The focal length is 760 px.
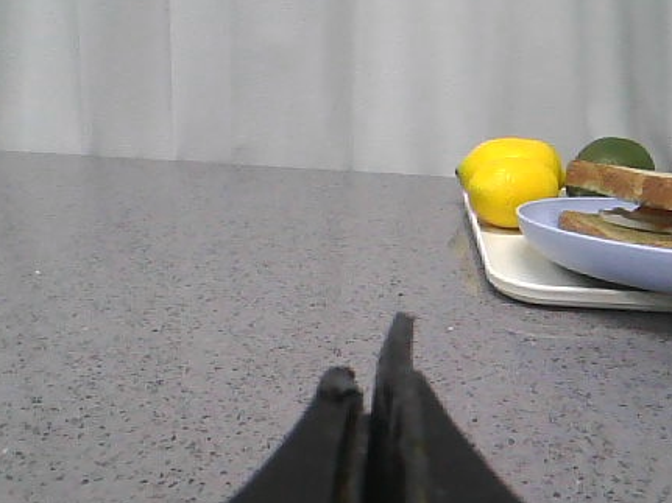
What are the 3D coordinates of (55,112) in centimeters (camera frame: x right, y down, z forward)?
(-28.2, -14.0, 79.6)

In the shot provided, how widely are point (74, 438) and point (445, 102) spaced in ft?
1.815

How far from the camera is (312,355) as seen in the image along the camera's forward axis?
0.382 meters

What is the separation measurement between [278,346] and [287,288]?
0.082 meters

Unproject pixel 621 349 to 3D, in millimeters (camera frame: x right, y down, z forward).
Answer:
(150, 52, 396)

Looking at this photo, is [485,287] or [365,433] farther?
[485,287]

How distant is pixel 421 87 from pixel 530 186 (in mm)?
234

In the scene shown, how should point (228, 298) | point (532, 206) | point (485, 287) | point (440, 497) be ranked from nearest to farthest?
1. point (440, 497)
2. point (228, 298)
3. point (485, 287)
4. point (532, 206)

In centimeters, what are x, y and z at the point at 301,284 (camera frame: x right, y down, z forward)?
(-2.1, 2.0, 47.5)

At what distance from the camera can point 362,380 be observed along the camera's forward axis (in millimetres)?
358

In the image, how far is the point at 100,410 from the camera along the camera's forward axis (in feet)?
1.075

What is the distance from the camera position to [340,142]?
2.585 ft

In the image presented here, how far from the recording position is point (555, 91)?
0.756 m

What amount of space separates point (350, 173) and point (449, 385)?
17.84 inches

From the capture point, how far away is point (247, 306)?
44.0 centimetres

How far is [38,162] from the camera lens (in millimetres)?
772

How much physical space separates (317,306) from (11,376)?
16.2 cm

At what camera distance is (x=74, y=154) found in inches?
31.89

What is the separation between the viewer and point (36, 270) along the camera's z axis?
485mm

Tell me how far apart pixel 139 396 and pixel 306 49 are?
19.52 inches

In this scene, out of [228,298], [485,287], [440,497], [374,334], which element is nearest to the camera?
[440,497]

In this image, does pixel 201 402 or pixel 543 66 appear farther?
pixel 543 66
